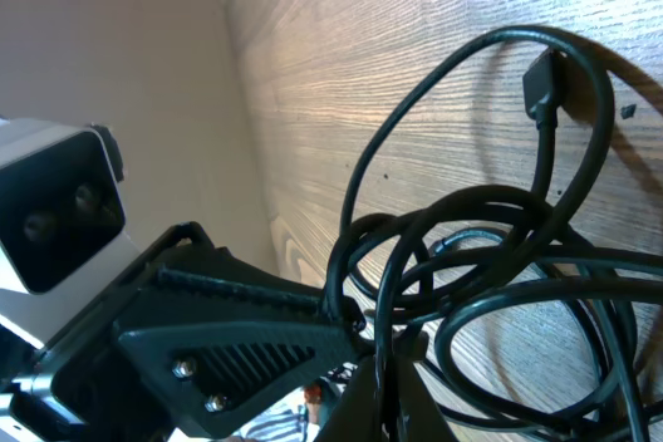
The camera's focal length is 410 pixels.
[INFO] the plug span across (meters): 0.015
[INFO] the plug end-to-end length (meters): 0.027
